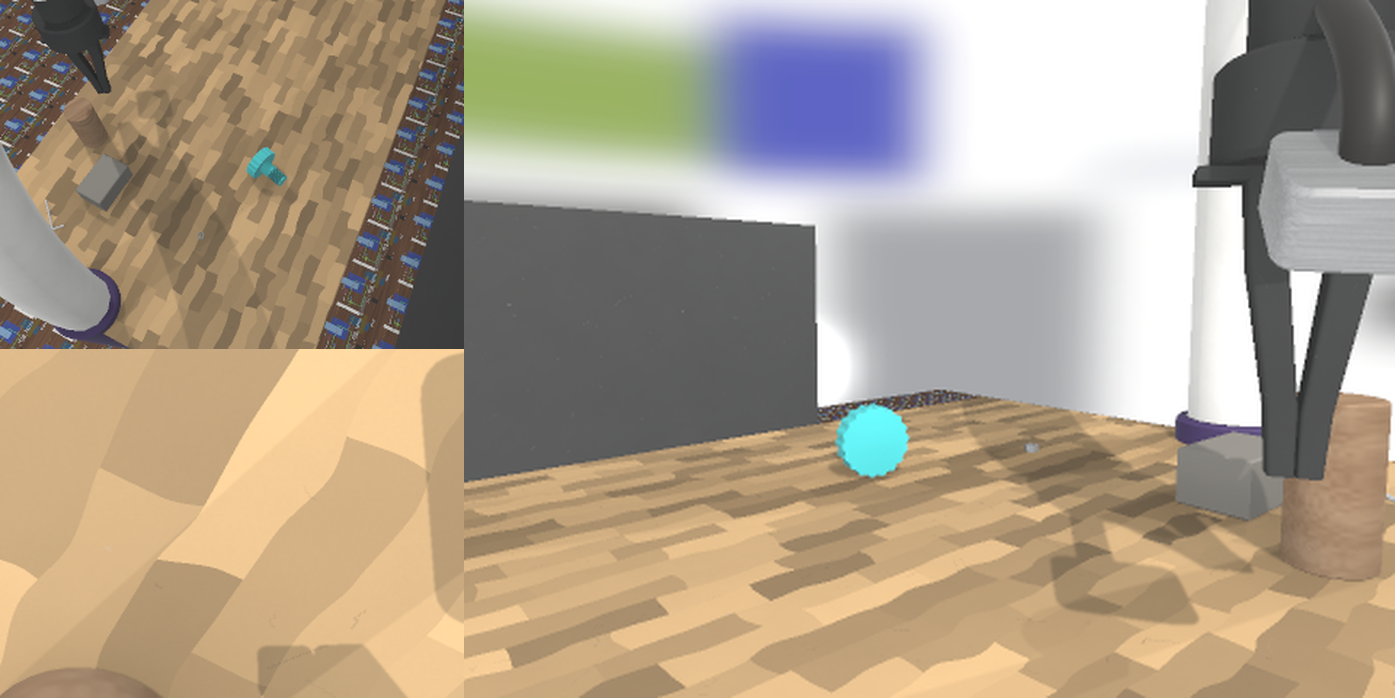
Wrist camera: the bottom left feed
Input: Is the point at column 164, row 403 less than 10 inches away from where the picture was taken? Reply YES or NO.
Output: YES
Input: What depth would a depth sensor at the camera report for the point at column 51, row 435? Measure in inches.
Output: approximately 6.1 inches
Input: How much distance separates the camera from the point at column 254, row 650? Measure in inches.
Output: approximately 7.0 inches
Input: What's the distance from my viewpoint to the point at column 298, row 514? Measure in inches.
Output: approximately 6.4 inches
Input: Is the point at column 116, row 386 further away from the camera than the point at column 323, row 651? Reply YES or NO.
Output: NO
